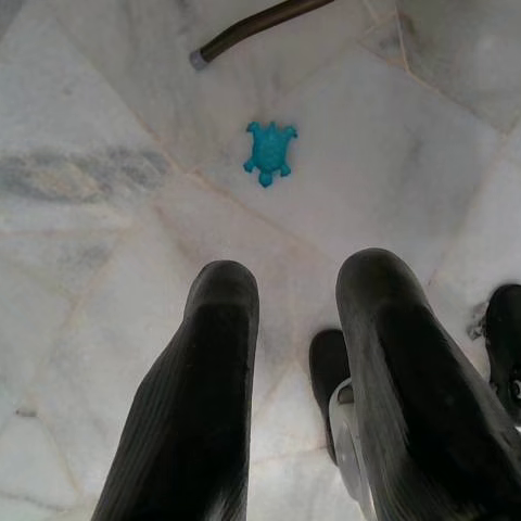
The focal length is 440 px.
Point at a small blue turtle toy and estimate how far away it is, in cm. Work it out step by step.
Position in the image: (270, 140)
Edges: (266, 187), (273, 121)
Apparent size = sqrt((273 - 266)^2 + (187 - 121)^2) = 66 px
True size ≈ 9.2 cm
Distance = focal length * true size / apparent size = 440 * 9.2 / 66 = 61.3 cm
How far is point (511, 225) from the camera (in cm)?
62.4
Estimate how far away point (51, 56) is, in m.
0.656
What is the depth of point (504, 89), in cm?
62.6
